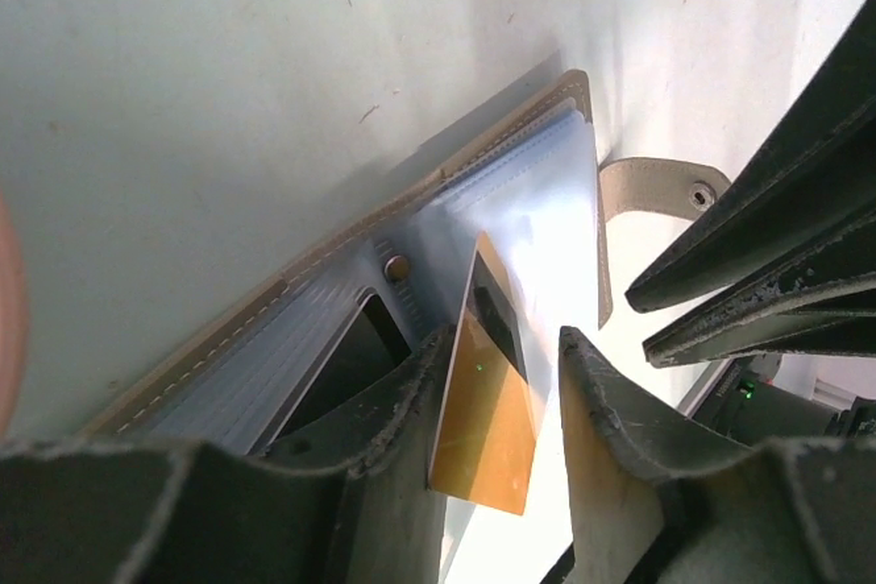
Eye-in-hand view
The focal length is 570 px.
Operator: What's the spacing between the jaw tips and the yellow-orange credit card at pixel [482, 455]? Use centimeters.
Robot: 3.1 centimeters.
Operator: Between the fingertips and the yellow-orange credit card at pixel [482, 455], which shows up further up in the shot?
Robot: The fingertips.
